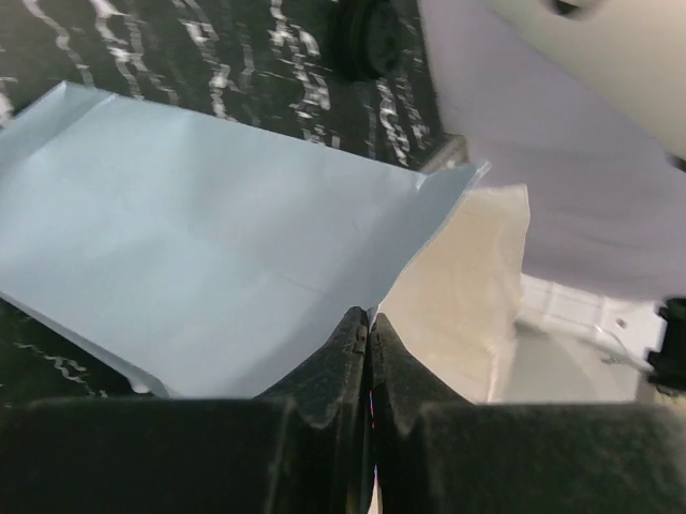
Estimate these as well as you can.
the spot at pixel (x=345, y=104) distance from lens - 52.2 cm
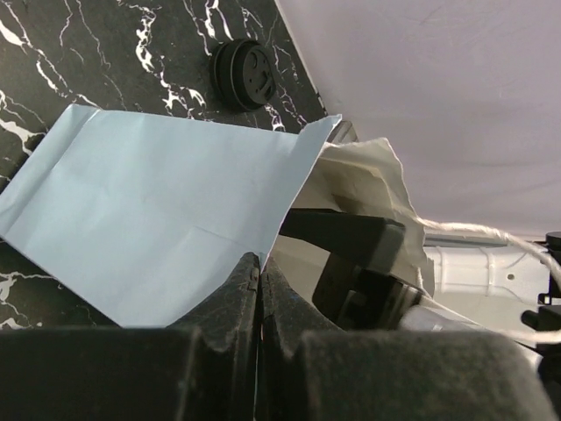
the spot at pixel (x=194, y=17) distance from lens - 44.3 cm
